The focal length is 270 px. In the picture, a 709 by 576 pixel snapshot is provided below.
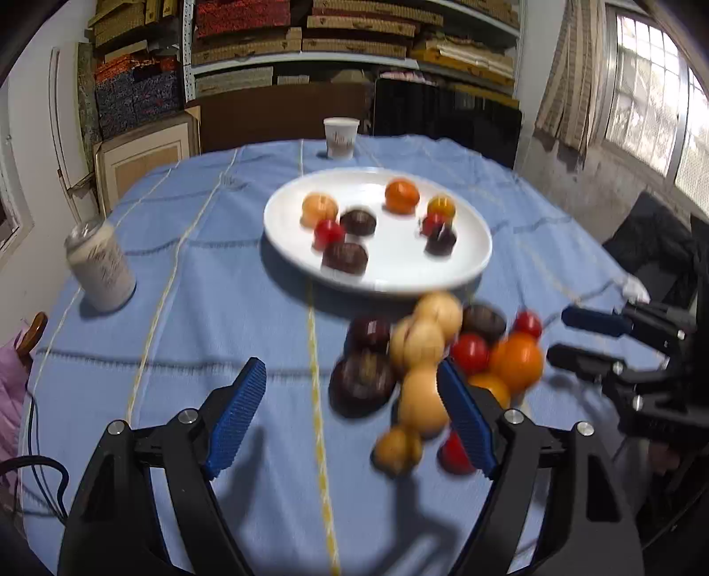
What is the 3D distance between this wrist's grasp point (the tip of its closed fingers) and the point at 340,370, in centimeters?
4.3

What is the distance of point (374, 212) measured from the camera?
0.343 metres

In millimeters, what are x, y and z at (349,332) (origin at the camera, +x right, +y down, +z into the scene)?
(-1, 29, 196)

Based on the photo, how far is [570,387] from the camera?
17.3 centimetres

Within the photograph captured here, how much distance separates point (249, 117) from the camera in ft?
3.420

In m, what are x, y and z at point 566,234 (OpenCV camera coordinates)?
(0.377, -0.101, 0.358)

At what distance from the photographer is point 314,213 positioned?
0.289m

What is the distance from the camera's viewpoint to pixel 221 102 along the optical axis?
0.958 meters

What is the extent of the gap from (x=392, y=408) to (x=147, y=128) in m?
1.499

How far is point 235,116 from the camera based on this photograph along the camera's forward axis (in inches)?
40.11

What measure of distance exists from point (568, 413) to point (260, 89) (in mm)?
1473

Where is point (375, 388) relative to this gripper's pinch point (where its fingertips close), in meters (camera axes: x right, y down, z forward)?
(0.016, 0.025, 0.033)

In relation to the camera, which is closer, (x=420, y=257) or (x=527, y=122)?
(x=420, y=257)

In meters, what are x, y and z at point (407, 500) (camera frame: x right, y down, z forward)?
(0.034, 0.125, 0.126)

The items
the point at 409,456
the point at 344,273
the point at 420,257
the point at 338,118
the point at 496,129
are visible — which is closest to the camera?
the point at 409,456

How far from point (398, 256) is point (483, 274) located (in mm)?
101

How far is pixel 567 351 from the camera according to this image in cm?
12.0

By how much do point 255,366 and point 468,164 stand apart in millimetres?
652

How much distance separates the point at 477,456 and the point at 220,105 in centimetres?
145.6

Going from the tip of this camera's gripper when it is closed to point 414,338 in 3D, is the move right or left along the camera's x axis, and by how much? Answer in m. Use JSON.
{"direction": "right", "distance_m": 0.042}

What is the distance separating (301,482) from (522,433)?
5.09 inches

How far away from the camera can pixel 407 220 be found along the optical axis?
0.332 m

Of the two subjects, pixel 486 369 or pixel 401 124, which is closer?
pixel 486 369

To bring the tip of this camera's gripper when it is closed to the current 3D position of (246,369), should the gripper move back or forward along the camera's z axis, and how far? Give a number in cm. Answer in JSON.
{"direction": "back", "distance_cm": 2.8}

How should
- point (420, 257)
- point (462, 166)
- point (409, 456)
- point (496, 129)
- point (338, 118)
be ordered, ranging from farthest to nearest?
point (496, 129), point (338, 118), point (462, 166), point (420, 257), point (409, 456)

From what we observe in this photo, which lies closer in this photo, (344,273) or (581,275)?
(344,273)

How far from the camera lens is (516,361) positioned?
15.8cm
